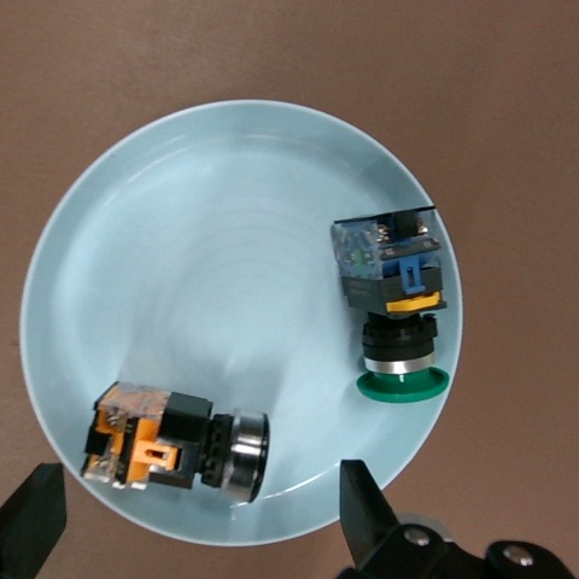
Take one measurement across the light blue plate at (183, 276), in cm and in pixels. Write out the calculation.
Real span ≈ 14.3 cm
Opposite edges: (20, 341), (356, 313)
Span in the image = √((356 − 20)² + (341 − 313)²) = 337 px
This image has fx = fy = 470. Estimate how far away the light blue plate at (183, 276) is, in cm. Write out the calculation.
Depth = focal length × real span / span in the image = 470 × 14.3 / 337 = 19.9 cm
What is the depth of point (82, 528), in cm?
20.6
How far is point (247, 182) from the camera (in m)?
0.201
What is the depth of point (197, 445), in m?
0.171
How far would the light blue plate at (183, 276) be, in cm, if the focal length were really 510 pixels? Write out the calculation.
Depth = focal length × real span / span in the image = 510 × 14.3 / 337 = 21.6 cm
